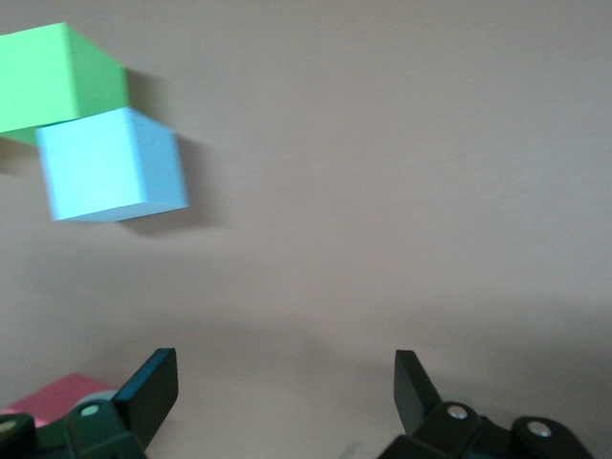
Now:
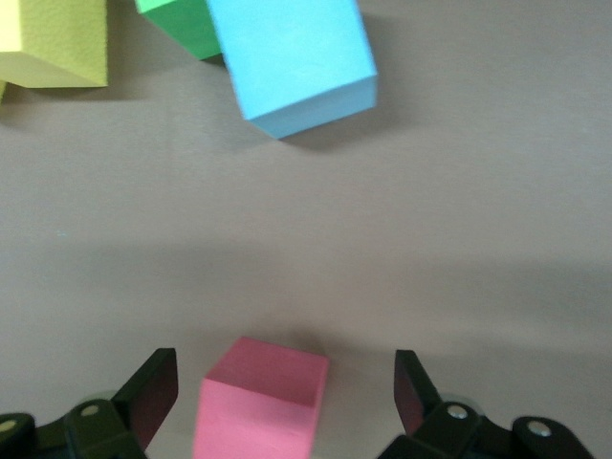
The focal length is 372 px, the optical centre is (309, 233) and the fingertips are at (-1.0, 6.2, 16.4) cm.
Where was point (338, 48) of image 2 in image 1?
[121, 181]
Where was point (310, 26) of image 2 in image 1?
[105, 163]
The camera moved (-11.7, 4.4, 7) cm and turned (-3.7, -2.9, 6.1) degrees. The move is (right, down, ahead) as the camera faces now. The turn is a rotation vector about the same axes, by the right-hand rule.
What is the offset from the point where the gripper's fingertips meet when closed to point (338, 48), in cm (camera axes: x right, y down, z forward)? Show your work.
Same point in image 1: (121, 181)
Lens distortion: small
Without the rotation = (121, 181) rotated by (3.7, 2.9, -6.1) degrees = (137, 177)
Parallax in x = 137 − 338 = -201 px
Pixels from centre = 137 − 309 = -172 px
Depth = (focal length × move right − pixels from centre × move ahead) / parallax = (372 × (-11.7) − (-172) × 7) / (-201) = (-4352.4 − (-1204)) / (-201) = -3148.4 / (-201) = 15.7 cm
Right of the camera = (x − centre x) × depth / focal length = (338 − 309) × 15.7 / 372 = 1.2 cm
Down from the camera = (y − centre y) × depth / focal length = (48 − 233) × 15.7 / 372 = -7.8 cm
Offset = (right, down, depth) − fingertips = (1.2, -7.8, 15.7) − (-1.0, 6.2, 16.4) = (2.2, -14.0, -0.7) cm
Between the fingers? no
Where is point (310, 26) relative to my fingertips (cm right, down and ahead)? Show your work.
Same point in image 1: (105, 163)
Lens distortion: small
Without the rotation = (105, 163) rotated by (3.7, 2.9, -6.1) degrees = (119, 161)
Parallax in x = 119 − 310 = -191 px
Pixels from centre = 119 − 309 = -190 px
Depth = (focal length × move right − pixels from centre × move ahead) / parallax = (372 × (-11.7) − (-190) × 7) / (-191) = (-4352.4 − (-1330)) / (-191) = -3022.4 / (-191) = 15.8 cm
Right of the camera = (x − centre x) × depth / focal length = (310 − 309) × 15.8 / 372 = 0.0 cm
Down from the camera = (y − centre y) × depth / focal length = (26 − 233) × 15.8 / 372 = -8.8 cm
Offset = (right, down, depth) − fingertips = (0.0, -8.8, 15.8) − (-1.0, 6.2, 16.4) = (1.0, -15.0, -0.6) cm
Between the fingers? no
